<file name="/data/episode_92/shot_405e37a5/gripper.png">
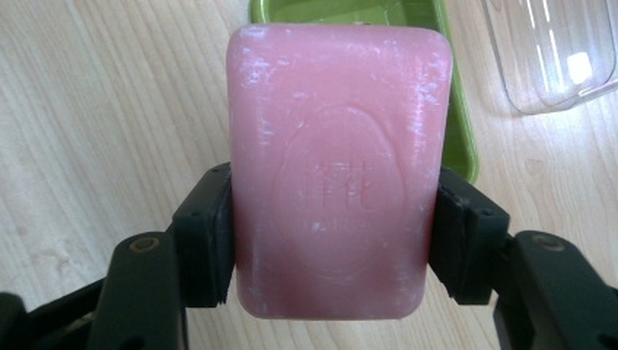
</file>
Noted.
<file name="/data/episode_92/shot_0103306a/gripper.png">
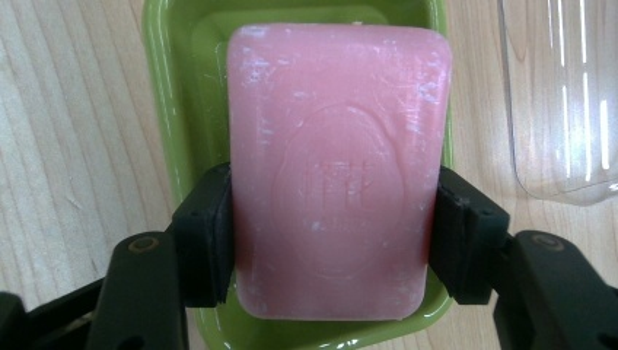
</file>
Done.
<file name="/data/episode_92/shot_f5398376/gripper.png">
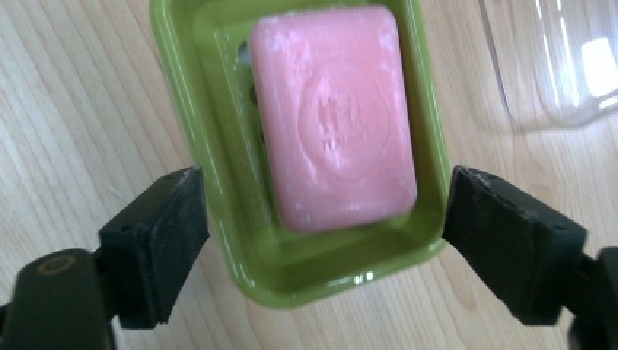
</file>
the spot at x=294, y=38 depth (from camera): 0.103 m
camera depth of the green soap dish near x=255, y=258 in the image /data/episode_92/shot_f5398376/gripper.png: 0.119 m
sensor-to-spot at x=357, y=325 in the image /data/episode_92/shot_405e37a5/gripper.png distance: 0.188 m
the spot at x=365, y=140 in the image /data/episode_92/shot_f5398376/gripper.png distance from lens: 0.111 m
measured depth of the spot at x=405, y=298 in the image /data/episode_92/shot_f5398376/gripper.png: 0.165 m
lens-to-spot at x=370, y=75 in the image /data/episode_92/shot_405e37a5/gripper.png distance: 0.064 m
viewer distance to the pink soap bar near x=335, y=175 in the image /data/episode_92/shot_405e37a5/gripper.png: 0.068 m
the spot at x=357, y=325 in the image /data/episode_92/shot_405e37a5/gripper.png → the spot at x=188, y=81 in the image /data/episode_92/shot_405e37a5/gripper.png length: 0.168 m
